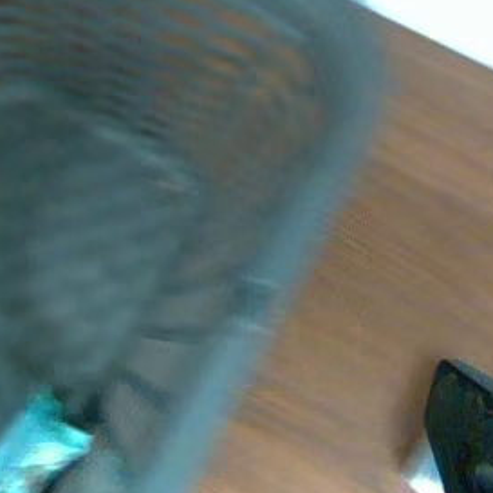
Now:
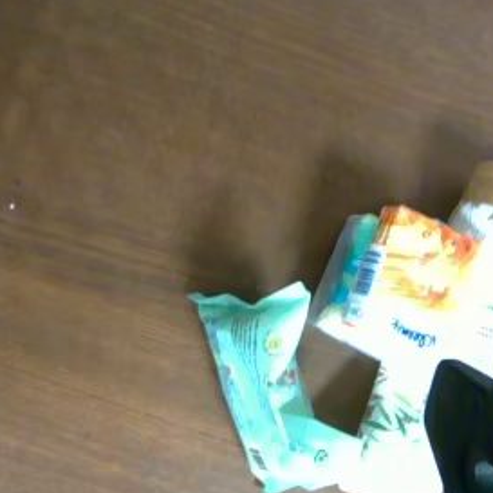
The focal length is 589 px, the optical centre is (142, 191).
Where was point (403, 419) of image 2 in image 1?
out of view
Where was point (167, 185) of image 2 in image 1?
[314, 361]
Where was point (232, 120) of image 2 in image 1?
[366, 319]
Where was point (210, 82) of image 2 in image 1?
[353, 288]
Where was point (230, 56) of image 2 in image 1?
[369, 271]
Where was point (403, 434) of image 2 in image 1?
out of view
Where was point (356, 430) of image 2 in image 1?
out of view
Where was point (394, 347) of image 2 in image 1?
out of view
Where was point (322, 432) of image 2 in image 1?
out of view
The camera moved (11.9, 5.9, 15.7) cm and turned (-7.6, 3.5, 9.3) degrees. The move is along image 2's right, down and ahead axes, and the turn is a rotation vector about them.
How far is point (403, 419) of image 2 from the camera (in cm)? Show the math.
In image 1: out of view, so can't triangulate
Estimated depth ≈ 32.5 cm
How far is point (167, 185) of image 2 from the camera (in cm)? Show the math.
In image 1: (314, 361)
Lens distortion: small
Corrected for the turn = (314, 361) rotated by (7.6, -3.5, -9.3) degrees = (290, 252)
Parallax in x = 290 − 167 = 123 px
Pixels from centre = 290 − 142 = 148 px
Depth = (focal length × move right − pixels from centre × move ahead) / parallax = (589 × 11.9 − 148 × 15.7) / 123 = (7009.1 − 2323.6) / 123 = 4685.5 / 123 = 38.1 cm
